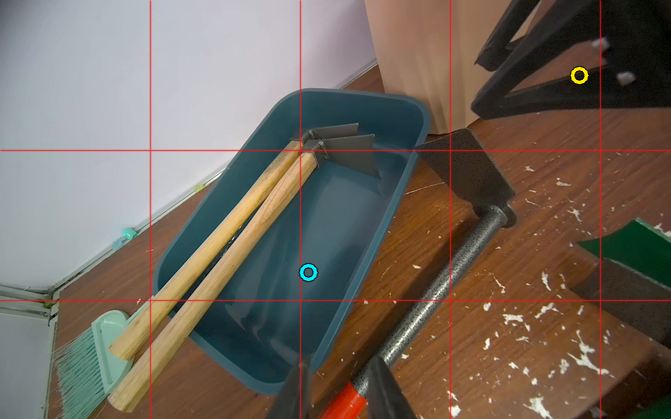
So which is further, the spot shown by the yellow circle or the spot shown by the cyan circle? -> spot shown by the cyan circle
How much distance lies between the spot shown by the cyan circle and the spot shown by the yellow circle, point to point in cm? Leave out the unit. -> 27.8
